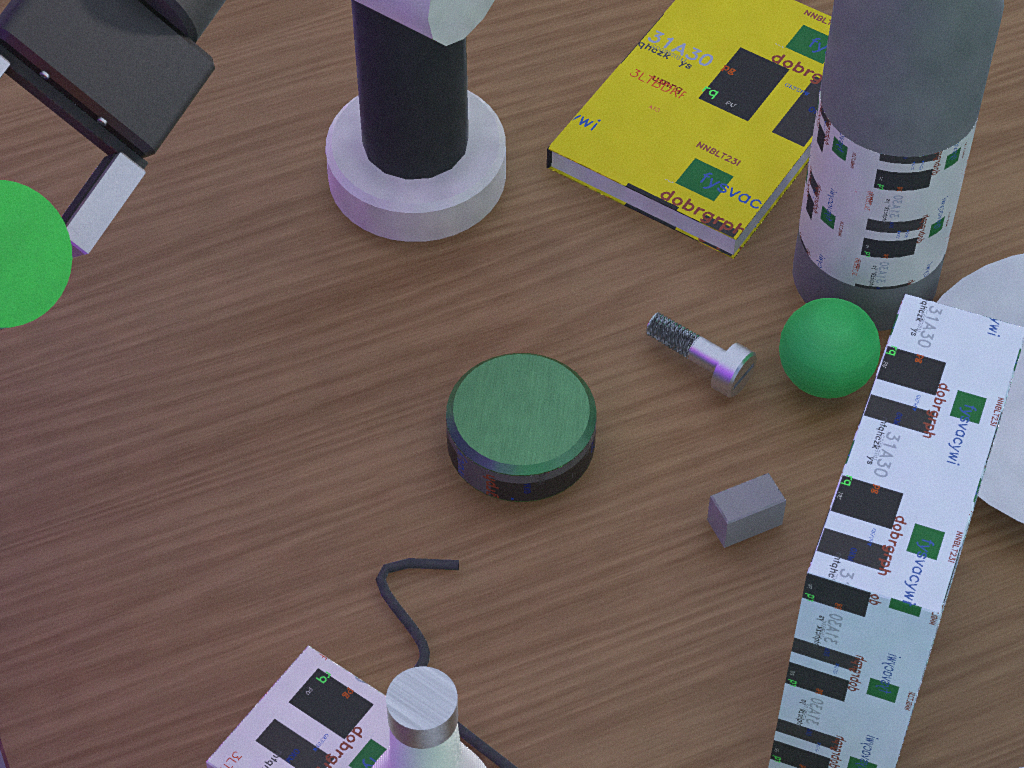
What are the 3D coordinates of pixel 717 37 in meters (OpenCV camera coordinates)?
(0.133, -0.225, 1.483)

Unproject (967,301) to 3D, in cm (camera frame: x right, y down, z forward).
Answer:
(26.9, -4.9, 135.4)

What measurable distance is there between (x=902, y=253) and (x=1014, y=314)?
98 millimetres

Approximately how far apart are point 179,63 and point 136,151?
4.7cm

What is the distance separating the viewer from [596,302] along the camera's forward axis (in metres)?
1.378

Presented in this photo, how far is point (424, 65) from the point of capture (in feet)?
4.304

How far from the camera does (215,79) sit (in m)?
1.487

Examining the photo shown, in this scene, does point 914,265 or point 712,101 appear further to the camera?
point 712,101

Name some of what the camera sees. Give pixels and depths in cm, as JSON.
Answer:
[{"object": "ball", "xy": [829, 348], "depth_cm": 129.3}, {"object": "bolt", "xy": [706, 354], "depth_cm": 132.8}]

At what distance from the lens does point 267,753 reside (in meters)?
1.170

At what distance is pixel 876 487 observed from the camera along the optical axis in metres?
1.048

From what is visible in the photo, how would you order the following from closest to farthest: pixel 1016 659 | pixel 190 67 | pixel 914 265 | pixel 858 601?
1. pixel 858 601
2. pixel 190 67
3. pixel 1016 659
4. pixel 914 265

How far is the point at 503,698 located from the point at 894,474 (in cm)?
27.6

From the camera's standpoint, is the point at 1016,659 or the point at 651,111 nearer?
the point at 1016,659

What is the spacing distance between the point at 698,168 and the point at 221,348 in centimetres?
31.4

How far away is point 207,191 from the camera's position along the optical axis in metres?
1.430

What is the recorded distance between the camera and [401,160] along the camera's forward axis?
1.377 m

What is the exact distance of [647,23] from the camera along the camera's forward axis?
151.7 centimetres
